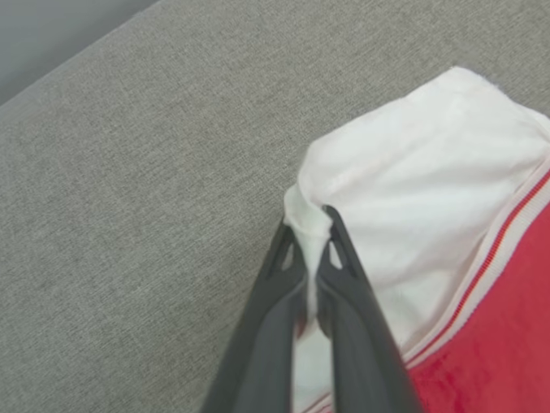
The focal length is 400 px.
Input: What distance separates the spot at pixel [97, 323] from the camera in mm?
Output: 188 mm
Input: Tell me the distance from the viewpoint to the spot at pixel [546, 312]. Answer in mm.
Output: 164 mm
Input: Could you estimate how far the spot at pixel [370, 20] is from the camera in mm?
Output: 207 mm
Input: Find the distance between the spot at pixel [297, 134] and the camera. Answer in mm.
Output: 195 mm
